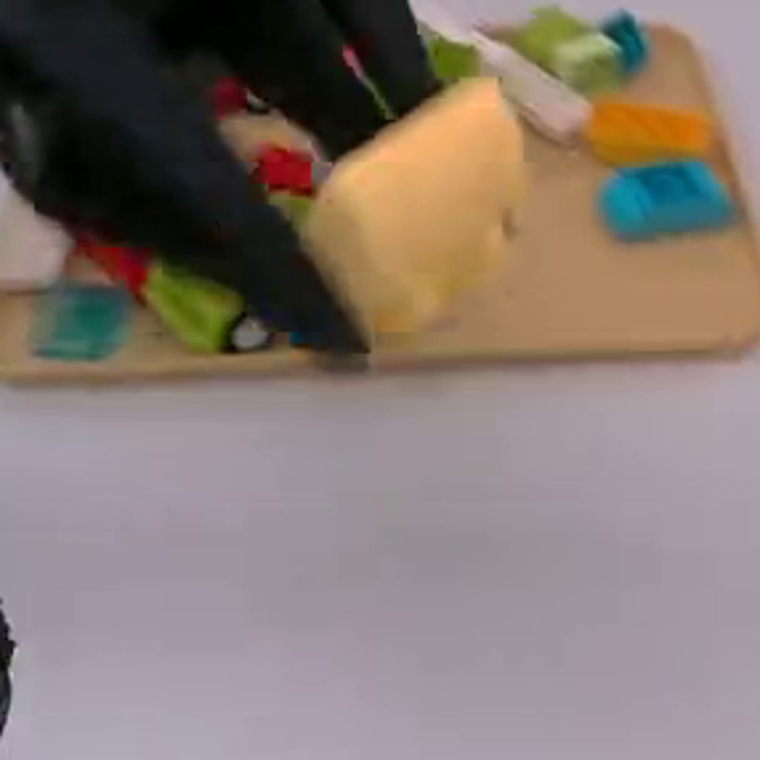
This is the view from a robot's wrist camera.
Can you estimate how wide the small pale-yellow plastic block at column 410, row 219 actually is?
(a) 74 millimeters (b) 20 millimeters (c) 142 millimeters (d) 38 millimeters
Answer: d
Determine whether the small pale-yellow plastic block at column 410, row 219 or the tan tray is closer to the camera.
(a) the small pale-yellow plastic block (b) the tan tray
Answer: a
